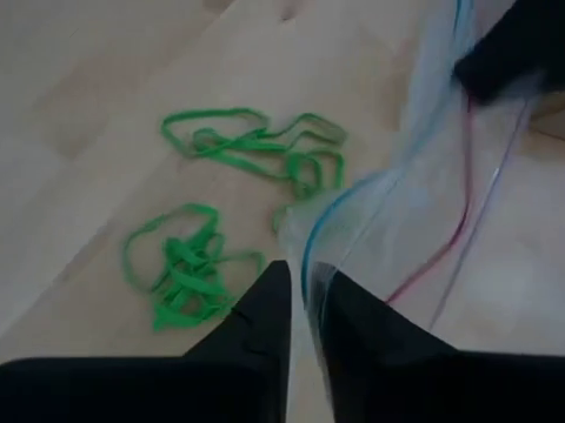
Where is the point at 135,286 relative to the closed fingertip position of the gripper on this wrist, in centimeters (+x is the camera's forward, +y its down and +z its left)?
(12.8, 2.9, 9.8)

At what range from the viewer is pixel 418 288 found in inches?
11.88

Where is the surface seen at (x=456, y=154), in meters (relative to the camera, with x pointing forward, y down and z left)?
(0.338, -0.049, -0.149)

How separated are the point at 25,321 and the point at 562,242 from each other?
0.44 meters

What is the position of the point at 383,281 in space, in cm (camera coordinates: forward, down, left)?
(29.1, 5.3, -7.5)

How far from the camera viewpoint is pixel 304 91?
1.002 feet

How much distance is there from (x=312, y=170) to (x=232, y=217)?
73 mm

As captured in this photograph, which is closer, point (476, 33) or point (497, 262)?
point (497, 262)

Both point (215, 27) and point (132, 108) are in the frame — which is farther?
point (215, 27)

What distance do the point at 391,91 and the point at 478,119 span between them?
0.297 feet

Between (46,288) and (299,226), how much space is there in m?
0.17

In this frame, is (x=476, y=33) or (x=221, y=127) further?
(x=476, y=33)

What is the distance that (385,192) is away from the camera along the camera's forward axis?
12.05 inches

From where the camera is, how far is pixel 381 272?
11.48 inches

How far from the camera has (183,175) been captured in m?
0.26

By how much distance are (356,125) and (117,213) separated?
0.643ft

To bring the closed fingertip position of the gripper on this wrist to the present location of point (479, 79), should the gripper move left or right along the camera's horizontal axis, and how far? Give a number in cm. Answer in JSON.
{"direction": "right", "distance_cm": 4.6}

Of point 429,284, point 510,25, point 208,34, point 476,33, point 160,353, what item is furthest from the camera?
point 476,33

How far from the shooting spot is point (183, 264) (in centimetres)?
24.9

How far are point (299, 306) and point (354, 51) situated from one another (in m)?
0.22

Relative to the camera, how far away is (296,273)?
276 millimetres

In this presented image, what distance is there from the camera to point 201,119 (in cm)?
27.2

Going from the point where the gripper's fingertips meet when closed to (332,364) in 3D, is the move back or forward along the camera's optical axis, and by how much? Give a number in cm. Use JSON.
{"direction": "back", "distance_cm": 2.8}

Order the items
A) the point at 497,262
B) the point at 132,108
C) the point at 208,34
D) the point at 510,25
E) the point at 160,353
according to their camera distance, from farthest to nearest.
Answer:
1. the point at 497,262
2. the point at 208,34
3. the point at 132,108
4. the point at 160,353
5. the point at 510,25

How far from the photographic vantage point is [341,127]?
31.1 centimetres

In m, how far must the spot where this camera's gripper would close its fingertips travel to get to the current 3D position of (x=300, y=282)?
0.17

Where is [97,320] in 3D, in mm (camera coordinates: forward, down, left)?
(227, 67, 113)
